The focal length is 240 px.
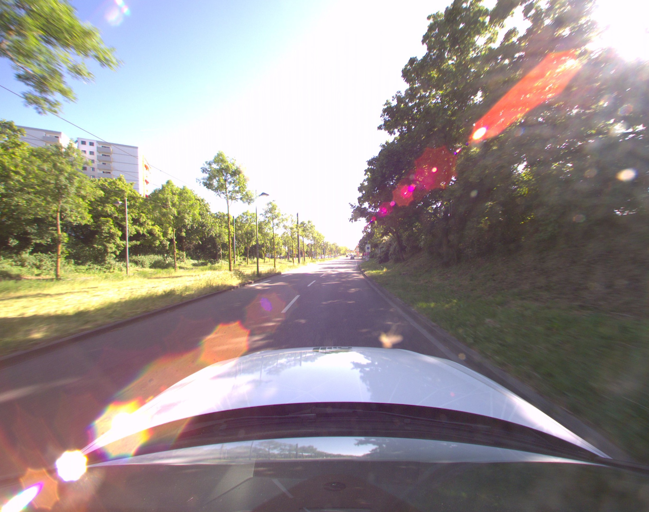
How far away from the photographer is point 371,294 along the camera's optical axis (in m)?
9.59

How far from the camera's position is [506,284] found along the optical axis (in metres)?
6.86

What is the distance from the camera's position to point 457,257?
13.8 metres

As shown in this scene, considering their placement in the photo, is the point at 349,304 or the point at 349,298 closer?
the point at 349,304

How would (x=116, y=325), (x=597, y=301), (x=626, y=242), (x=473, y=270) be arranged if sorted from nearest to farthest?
(x=597, y=301)
(x=116, y=325)
(x=626, y=242)
(x=473, y=270)

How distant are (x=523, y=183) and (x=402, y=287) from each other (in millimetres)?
6352

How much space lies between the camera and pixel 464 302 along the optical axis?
20.3 ft

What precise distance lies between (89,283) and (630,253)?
2292 cm

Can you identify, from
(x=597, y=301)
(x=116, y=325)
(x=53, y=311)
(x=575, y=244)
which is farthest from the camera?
(x=575, y=244)

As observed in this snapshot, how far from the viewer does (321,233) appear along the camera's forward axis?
62673 millimetres

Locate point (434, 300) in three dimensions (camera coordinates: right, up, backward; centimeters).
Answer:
(294, -126, -677)

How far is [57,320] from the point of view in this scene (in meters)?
5.35

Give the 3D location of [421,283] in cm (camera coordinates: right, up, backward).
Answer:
(395, -122, -1039)

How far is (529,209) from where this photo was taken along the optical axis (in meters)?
8.41

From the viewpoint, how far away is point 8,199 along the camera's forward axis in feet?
64.7

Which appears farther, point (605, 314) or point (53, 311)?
point (53, 311)

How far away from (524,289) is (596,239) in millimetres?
3029

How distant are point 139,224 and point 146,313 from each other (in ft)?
124

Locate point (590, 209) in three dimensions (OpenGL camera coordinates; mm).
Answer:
(7258, 1235, -6741)

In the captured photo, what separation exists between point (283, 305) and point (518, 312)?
590cm

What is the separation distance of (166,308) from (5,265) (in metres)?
27.1

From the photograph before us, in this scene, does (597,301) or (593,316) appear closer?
(593,316)

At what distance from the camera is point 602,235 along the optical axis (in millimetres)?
6806
